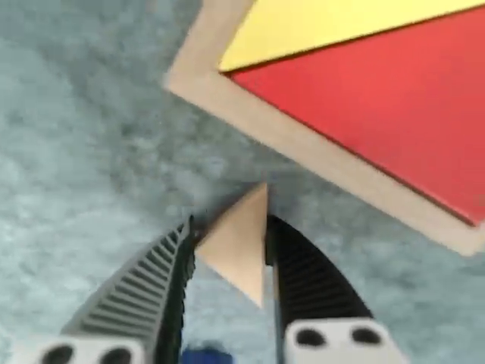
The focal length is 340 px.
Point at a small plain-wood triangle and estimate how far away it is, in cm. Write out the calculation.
Position in the image: (239, 246)
Endpoints: (199, 241), (264, 245)
Size in pixels = √((264 − 199)² + (245 − 241)²) = 65 px
Real size ≈ 2.1 cm
Distance from the camera = focal length × real size ÷ size in pixels = 340 × 2.1 ÷ 65 = 11.0 cm
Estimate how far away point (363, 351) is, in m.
0.07
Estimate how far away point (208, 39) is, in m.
0.08
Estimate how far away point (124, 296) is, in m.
0.09
